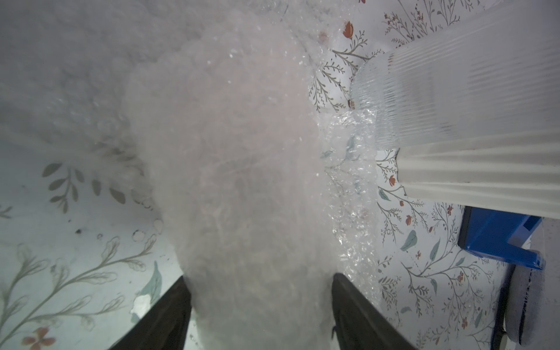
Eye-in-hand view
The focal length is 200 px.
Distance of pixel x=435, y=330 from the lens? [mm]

242 mm from the camera.

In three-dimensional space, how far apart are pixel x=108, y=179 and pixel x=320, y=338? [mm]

Just about 133 mm.

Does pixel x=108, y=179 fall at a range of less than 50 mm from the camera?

Nope

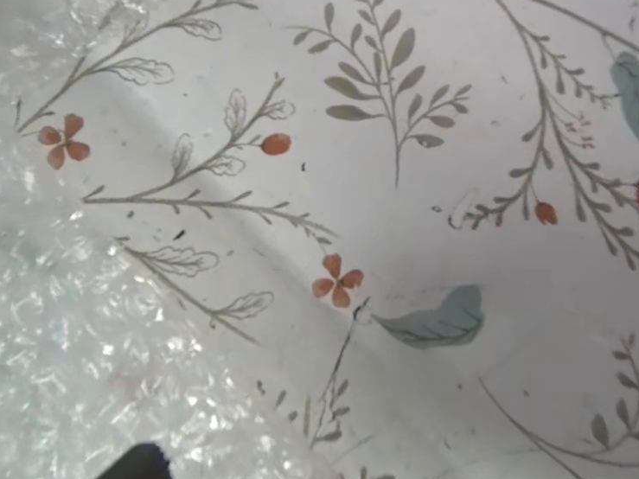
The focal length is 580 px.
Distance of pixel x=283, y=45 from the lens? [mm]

165 mm from the camera.

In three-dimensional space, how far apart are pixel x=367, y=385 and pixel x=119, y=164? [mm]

Just about 88 mm.

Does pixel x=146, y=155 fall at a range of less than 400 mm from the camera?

Yep

